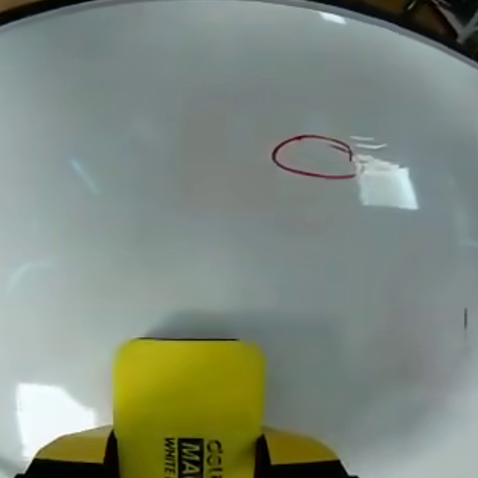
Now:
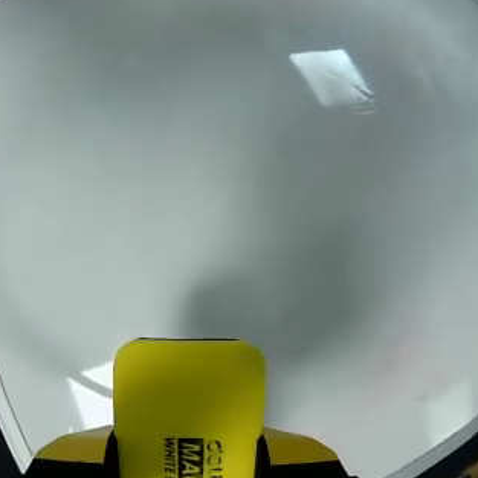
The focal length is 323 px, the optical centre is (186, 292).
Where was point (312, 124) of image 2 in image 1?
out of view
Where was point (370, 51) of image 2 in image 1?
[321, 381]
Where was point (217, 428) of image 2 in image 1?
moved
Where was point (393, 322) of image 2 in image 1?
out of view
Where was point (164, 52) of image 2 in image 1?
out of view
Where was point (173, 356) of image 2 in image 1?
moved
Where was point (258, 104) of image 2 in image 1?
hidden
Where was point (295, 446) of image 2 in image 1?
on the gripper
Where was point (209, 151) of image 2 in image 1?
out of view
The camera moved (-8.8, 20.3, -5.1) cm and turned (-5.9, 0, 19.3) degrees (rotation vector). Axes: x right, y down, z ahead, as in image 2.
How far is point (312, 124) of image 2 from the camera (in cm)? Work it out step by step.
Match in image 1: out of view, so can't triangulate
Estimated depth ~ 17.8 cm
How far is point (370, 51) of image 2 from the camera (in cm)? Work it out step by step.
Match in image 1: (321, 381)
Lens distortion: too large to triangulate
Estimated depth ~ 17.6 cm
